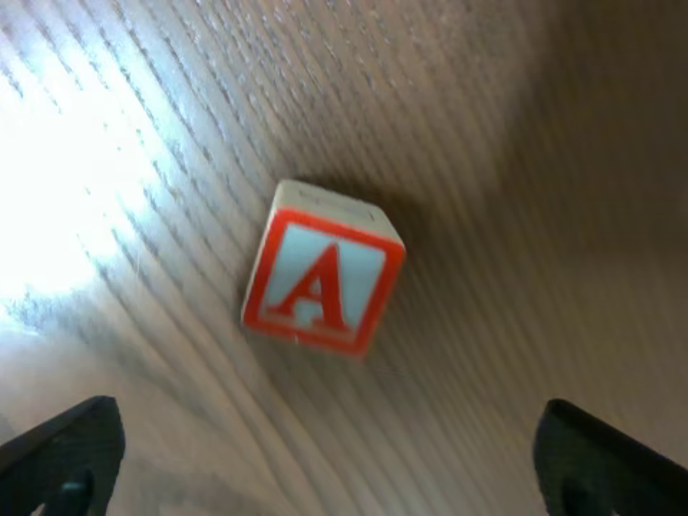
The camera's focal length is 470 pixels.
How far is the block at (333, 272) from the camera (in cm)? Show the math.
Actual size ≈ 3.1 cm
Edges: (258, 251), (390, 289)
Size in the image = √((390 - 258)² + (289 - 251)²) = 137 px
Depth = focal length · actual size / size in the image = 470 · 3.1 / 137 = 10.6 cm
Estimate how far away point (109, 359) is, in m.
0.142
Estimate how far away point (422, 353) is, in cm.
14.6
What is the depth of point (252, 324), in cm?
10.6
